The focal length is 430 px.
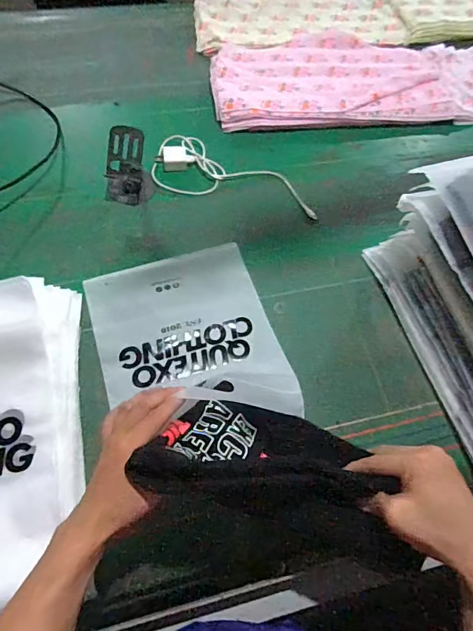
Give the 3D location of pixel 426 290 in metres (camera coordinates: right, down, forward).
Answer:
(0.267, -0.035, 0.605)

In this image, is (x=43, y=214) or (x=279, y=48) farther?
(x=279, y=48)

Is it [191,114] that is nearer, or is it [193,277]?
[193,277]

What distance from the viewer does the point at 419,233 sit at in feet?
2.006

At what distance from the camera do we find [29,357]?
0.554 m

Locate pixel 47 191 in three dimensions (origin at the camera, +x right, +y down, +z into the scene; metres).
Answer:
(-0.324, -0.212, 0.738)

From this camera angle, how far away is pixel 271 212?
771 mm

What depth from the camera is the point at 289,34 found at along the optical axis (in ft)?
3.243

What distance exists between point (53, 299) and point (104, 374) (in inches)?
4.87

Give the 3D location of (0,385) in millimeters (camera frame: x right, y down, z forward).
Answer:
(-297, 88, 543)

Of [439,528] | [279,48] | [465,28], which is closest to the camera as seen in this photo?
[439,528]

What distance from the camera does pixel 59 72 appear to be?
35.76 inches

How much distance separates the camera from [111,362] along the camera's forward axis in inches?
23.97

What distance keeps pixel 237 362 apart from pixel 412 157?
563mm

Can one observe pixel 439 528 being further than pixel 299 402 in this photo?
No

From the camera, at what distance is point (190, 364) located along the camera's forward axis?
24.33 inches

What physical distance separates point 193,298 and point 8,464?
329 millimetres

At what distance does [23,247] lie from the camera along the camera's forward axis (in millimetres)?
698

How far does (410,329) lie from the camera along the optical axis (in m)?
0.651

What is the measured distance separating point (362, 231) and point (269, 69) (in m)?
0.412

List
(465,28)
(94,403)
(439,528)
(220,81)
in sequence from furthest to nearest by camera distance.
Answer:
(465,28) > (220,81) > (94,403) > (439,528)

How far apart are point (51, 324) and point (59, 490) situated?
0.207 metres

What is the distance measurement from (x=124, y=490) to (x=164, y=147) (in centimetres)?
61.4
